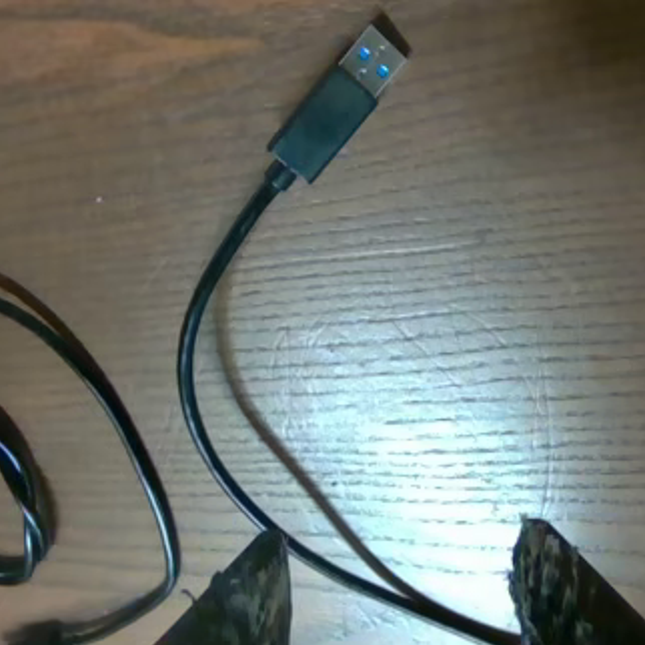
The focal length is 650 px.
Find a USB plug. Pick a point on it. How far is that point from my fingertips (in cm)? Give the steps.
Where the fingertips would meet: pixel (385, 596), depth ≈ 9.5 cm
USB plug: pixel (341, 101), depth ≈ 16.5 cm
Forward = object depth − fingertip depth = 16.5 − 9.5 = 7.0 cm
Right of the fingertips ≈ -1.1 cm
Down from the fingertips ≈ -10.0 cm
Distance = √(forward² + right² + down²) = √(7.0² + (-1.1)² + (-10.0)²) = 12.3 cm
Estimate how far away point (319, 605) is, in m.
0.23
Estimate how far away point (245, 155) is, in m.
0.18
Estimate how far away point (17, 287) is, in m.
0.20
